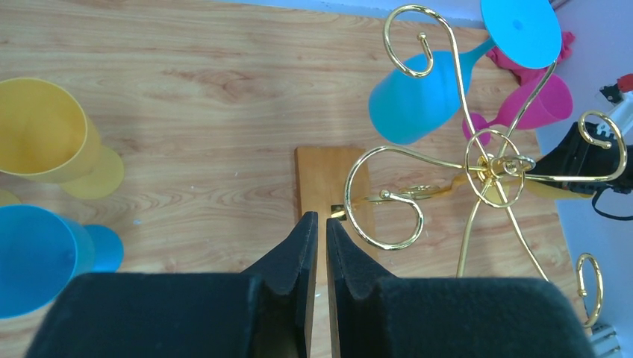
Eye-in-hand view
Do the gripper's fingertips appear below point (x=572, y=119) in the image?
yes

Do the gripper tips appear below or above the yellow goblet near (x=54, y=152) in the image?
below

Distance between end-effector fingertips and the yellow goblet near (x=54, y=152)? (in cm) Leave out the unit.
34.7

